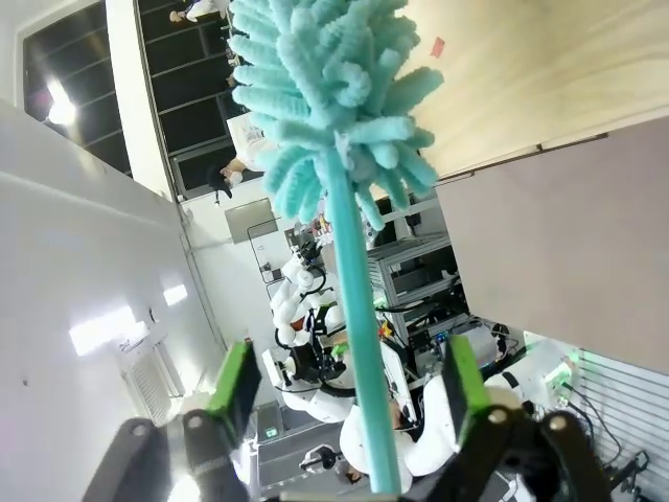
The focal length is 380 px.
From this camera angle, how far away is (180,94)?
202.98 inches

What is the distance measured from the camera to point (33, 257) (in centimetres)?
164.6

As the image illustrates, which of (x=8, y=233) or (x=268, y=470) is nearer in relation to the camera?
(x=8, y=233)

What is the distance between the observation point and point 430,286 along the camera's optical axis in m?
2.313

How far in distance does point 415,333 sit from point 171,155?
469.5cm

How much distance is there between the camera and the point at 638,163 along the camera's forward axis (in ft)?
1.338

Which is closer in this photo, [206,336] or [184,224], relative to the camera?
[206,336]

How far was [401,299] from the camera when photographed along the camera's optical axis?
2307 mm

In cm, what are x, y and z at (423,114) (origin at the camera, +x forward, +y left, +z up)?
(33.9, -8.6, 13.9)

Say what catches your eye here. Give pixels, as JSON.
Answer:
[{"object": "teal duster", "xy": [324, 94]}]

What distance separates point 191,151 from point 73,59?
266.4 centimetres

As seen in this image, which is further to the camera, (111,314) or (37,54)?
(37,54)

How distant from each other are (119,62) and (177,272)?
11.456 ft

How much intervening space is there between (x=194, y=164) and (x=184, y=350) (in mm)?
2911

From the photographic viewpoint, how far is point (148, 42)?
489.6 centimetres

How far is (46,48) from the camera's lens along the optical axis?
410.9cm

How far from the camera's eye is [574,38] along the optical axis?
0.151 m

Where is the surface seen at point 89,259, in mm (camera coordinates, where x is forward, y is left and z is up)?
(2372, 1804, -8)
